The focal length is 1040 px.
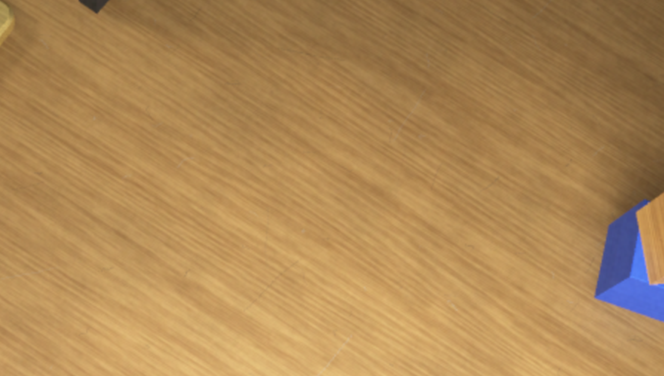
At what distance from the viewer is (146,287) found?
532 millimetres

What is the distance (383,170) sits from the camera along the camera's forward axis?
580mm

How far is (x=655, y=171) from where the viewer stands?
61.2cm

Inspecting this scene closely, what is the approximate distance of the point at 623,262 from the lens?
0.55 metres
